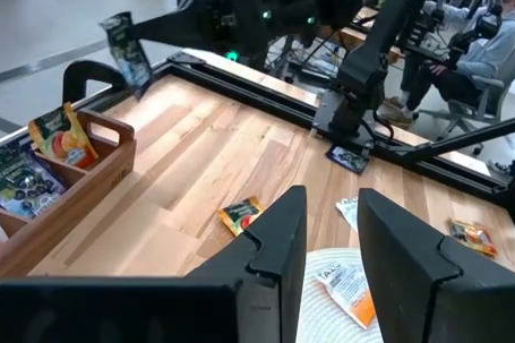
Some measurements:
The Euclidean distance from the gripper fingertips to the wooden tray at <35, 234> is 0.32 meters.
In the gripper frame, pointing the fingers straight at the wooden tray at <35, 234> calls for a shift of 0.25 meters to the left and 0.13 meters down.
